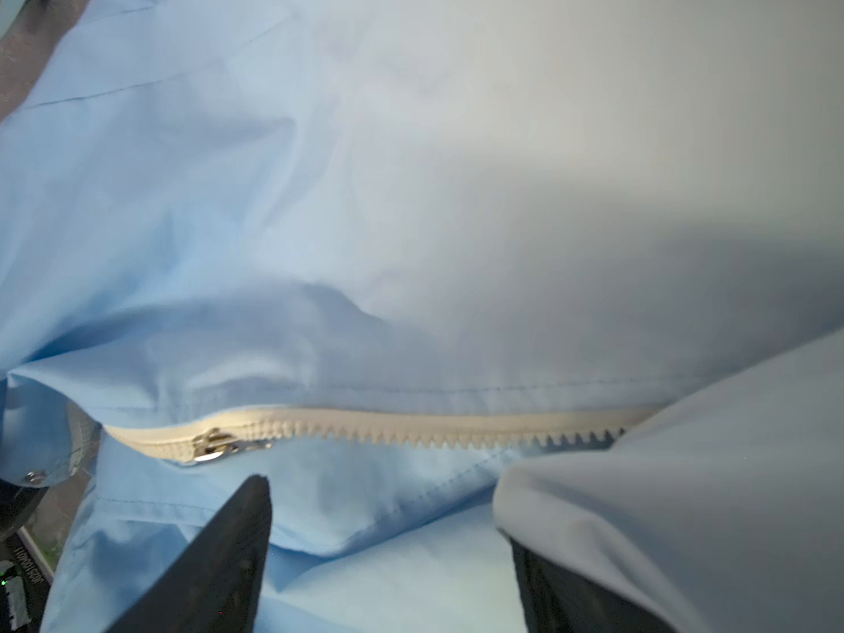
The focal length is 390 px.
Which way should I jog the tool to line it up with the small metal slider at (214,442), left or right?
Left
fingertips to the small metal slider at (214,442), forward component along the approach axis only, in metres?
0.031 metres
